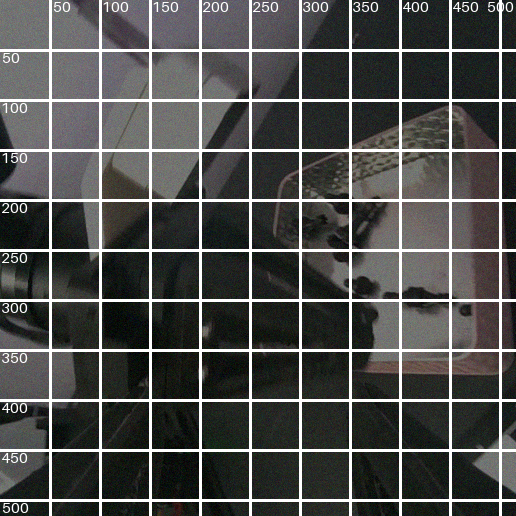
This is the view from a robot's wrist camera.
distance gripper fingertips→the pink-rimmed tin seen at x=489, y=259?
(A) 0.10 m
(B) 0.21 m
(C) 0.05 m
(B)
